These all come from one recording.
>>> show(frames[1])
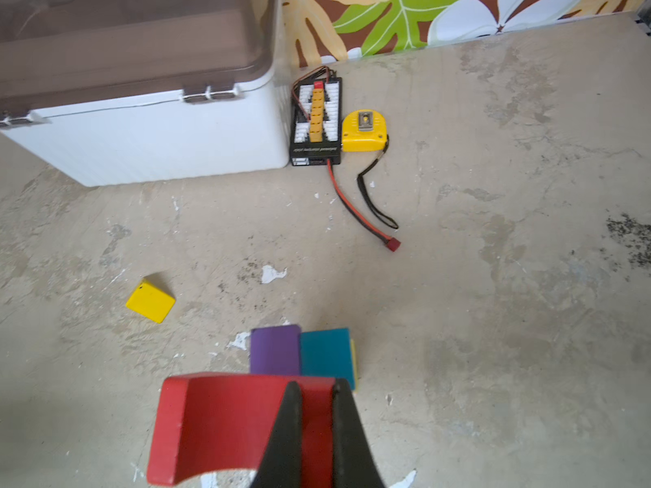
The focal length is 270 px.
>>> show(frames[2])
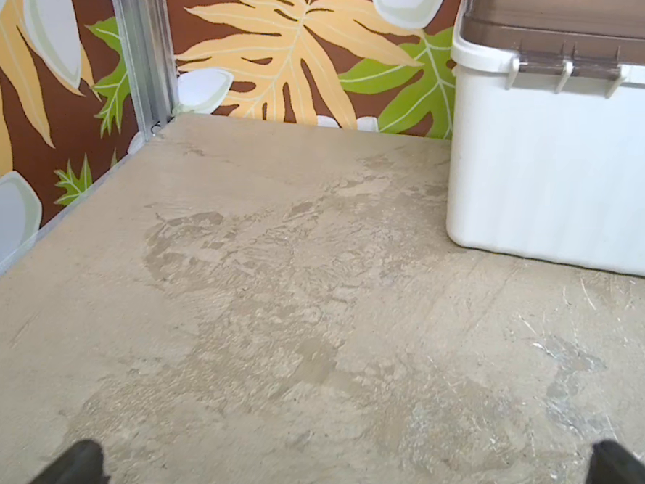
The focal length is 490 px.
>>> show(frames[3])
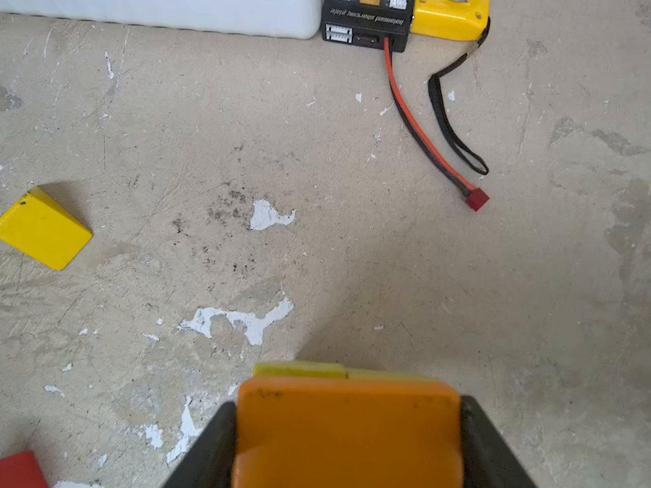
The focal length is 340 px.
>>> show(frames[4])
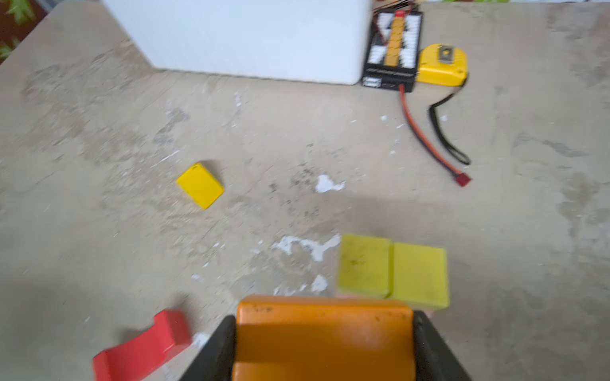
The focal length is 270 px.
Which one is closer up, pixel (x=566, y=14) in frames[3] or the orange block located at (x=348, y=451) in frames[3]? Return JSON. {"estimate": "orange block located at (x=348, y=451) in frames[3]"}
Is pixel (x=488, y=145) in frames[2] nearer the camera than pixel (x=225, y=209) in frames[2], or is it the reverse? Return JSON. {"estimate": "pixel (x=488, y=145) in frames[2]"}
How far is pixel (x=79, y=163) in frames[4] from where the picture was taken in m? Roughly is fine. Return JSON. {"estimate_m": 0.35}
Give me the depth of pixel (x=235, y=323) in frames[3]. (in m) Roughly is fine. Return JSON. {"estimate_m": 0.22}
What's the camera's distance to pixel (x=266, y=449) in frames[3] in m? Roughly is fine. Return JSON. {"estimate_m": 0.09}
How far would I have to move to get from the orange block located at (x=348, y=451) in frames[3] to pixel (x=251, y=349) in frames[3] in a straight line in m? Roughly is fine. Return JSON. {"estimate_m": 0.13}
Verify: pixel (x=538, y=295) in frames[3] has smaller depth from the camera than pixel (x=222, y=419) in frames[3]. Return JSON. {"estimate": false}
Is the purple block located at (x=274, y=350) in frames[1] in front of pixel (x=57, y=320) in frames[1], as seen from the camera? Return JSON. {"estimate": true}
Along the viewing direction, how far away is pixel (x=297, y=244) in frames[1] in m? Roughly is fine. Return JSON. {"estimate_m": 0.33}
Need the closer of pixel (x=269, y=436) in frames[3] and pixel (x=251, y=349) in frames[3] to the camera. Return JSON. {"estimate": "pixel (x=269, y=436) in frames[3]"}
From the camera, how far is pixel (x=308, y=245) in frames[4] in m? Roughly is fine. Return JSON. {"estimate_m": 0.27}
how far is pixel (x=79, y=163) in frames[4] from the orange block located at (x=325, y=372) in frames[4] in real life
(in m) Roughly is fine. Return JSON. {"estimate_m": 0.40}
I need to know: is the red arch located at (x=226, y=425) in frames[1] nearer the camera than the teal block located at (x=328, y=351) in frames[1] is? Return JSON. {"estimate": true}
